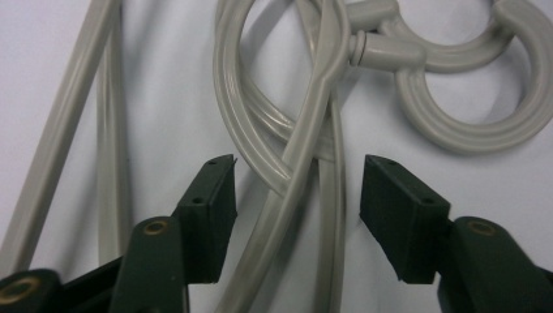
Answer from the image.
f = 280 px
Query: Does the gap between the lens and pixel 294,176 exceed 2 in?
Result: Yep.
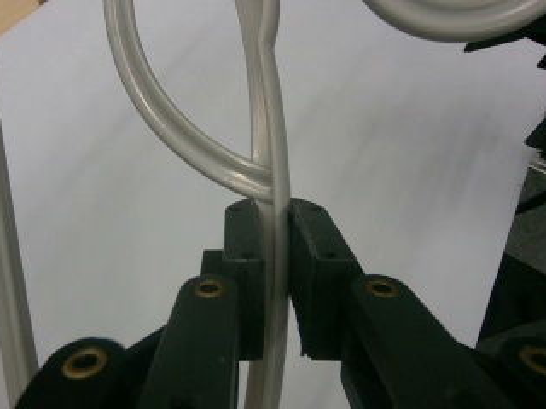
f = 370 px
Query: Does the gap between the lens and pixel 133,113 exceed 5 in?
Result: Yep.
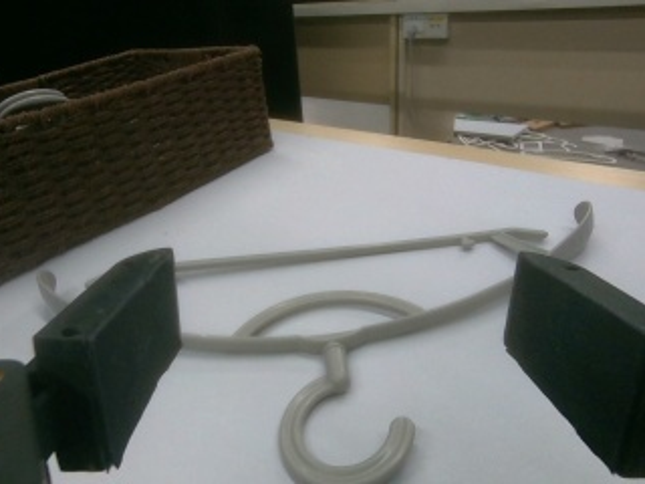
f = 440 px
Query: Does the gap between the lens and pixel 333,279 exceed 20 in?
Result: Nope.
